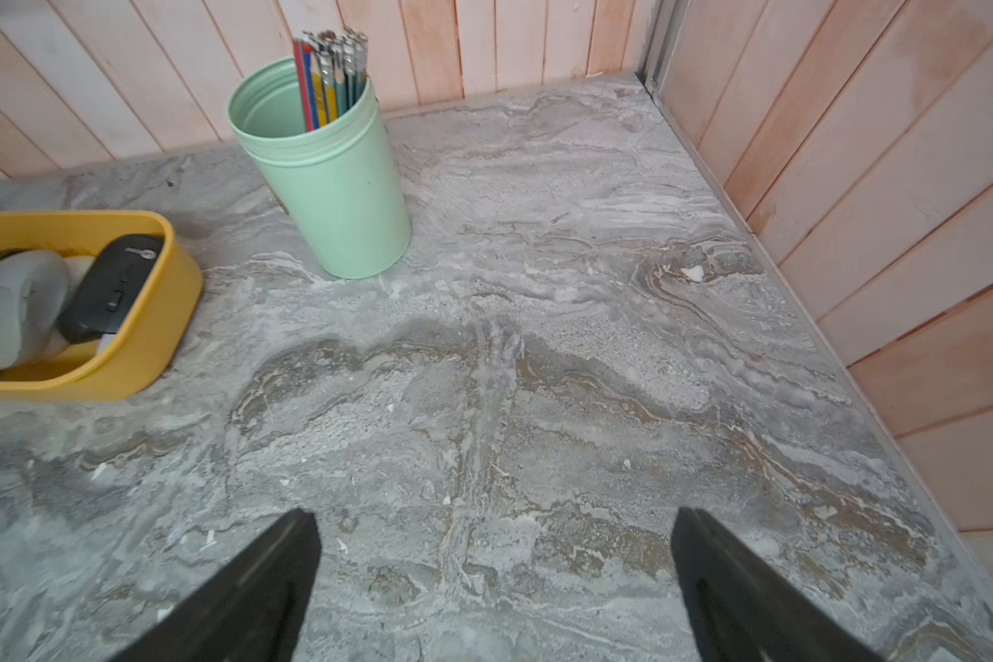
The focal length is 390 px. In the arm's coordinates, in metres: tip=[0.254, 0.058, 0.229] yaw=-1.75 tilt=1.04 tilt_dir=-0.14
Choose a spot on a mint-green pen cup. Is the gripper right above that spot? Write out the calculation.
Mint-green pen cup: at (328, 169)
Where the gripper would land: (520, 561)
Offset right in the picture ≈ -0.141 m
Offset up in the picture ≈ 0.241 m
Picture right, in the arm's axes = (cos(yaw), sin(yaw)) = (cos(-1.75), sin(-1.75)) = (-0.178, -0.984)
Picture up, in the arm's axes = (-sin(yaw), cos(yaw)) = (0.984, -0.178)
Move = offset right × picture right + offset up × picture up = -0.141 × (-0.178, -0.984) + 0.241 × (0.984, -0.178) = (0.262, 0.096) m
Target = tip + move = (0.254, 0.058) + (0.262, 0.096) = (0.516, 0.154) m
Distance to move = √(0.262² + 0.096²) = 0.279 m
Lined up (within 0.02 m)? 0.279 ≥ 0.02, so no
